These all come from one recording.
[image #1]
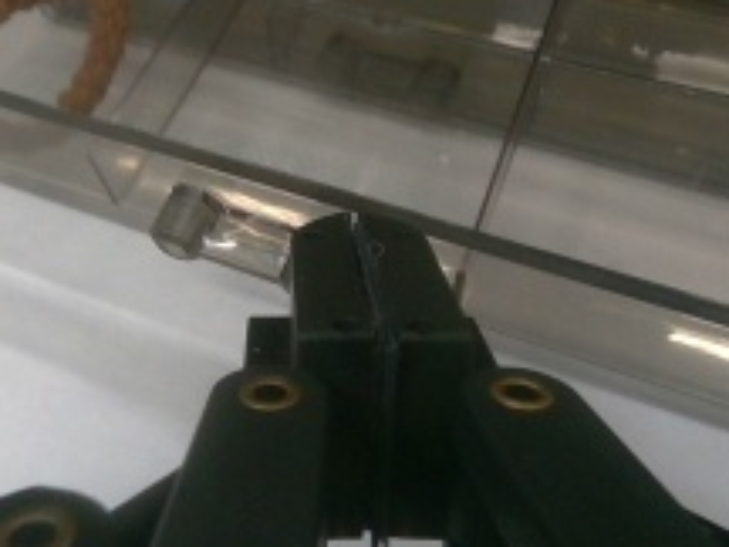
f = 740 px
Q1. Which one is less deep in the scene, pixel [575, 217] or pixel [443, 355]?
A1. pixel [443, 355]

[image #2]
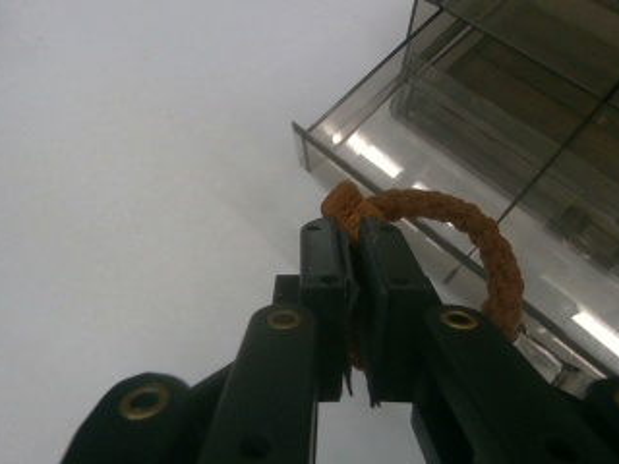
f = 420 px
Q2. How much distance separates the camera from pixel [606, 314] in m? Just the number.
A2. 0.185

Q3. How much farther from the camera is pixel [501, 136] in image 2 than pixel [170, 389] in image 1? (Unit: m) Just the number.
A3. 0.025

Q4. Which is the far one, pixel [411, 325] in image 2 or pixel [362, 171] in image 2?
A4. pixel [362, 171] in image 2

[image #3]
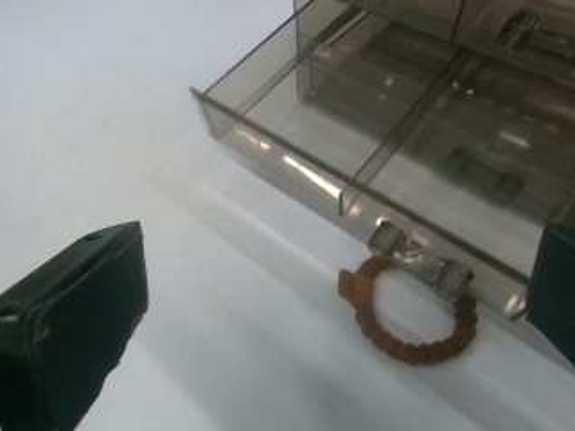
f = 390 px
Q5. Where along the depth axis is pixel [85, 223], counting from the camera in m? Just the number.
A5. 0.207

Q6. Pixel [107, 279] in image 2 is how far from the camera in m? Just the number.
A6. 0.199

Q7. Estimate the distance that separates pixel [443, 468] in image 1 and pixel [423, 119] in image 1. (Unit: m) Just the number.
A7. 0.131

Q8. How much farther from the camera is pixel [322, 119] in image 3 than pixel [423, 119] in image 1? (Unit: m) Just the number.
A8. 0.039

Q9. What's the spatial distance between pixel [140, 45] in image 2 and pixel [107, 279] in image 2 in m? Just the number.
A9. 0.155

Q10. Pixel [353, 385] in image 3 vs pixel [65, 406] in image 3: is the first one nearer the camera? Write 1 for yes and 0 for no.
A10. 0

